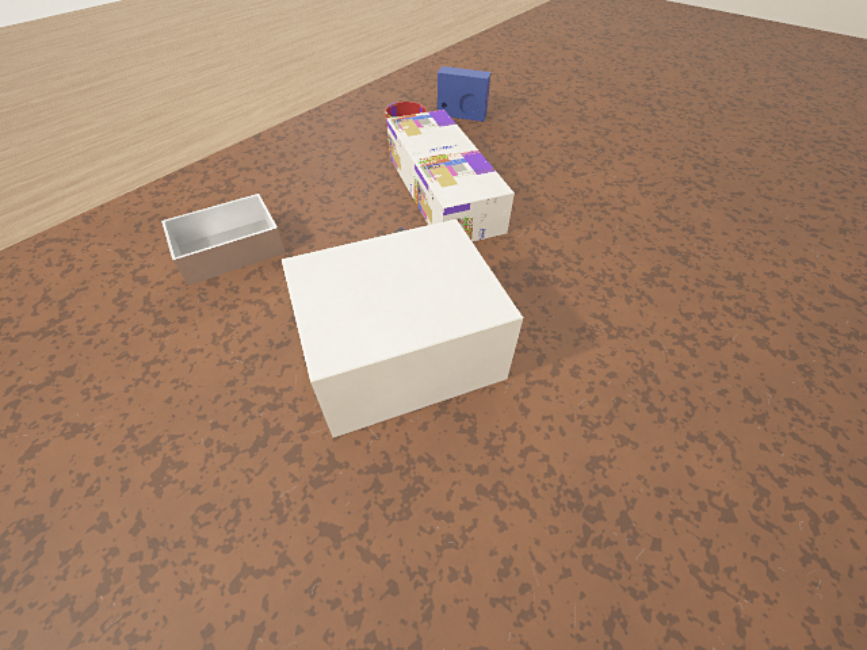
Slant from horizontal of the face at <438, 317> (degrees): 0
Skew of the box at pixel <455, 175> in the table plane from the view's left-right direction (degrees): 70
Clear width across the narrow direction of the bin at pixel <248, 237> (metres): 0.059
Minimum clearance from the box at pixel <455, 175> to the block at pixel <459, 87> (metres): 0.087
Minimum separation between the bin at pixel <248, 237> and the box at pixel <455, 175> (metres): 0.149
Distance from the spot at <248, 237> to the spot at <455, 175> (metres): 0.208
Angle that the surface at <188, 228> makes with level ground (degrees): 90
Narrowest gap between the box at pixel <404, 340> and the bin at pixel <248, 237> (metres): 0.098
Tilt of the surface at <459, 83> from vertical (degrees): 1
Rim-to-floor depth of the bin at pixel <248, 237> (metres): 0.029
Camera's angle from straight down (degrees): 39
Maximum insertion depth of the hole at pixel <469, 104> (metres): 0.005
